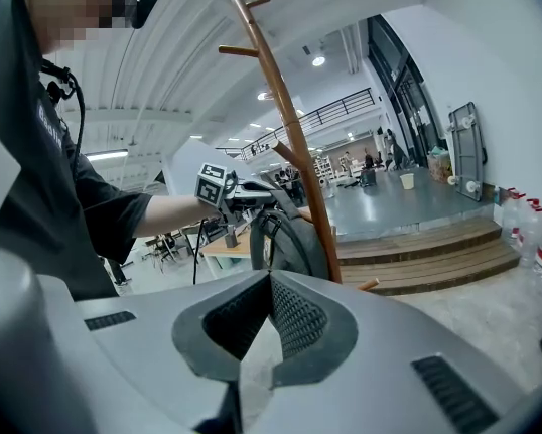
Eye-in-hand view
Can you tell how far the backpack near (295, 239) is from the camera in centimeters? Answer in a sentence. The camera is 31 centimeters from the backpack near (295, 239).
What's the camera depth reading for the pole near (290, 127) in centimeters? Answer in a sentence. It's roughly 26 centimeters from the lens.
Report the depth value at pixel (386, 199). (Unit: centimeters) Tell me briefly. Around 225 centimeters.
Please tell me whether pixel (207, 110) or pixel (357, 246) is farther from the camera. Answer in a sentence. Pixel (207, 110) sits farther back.
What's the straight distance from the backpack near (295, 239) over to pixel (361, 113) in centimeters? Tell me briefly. 688 centimeters
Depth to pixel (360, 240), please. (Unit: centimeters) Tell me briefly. About 167 centimeters.
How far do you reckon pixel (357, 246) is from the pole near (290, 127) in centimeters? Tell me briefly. 170 centimeters
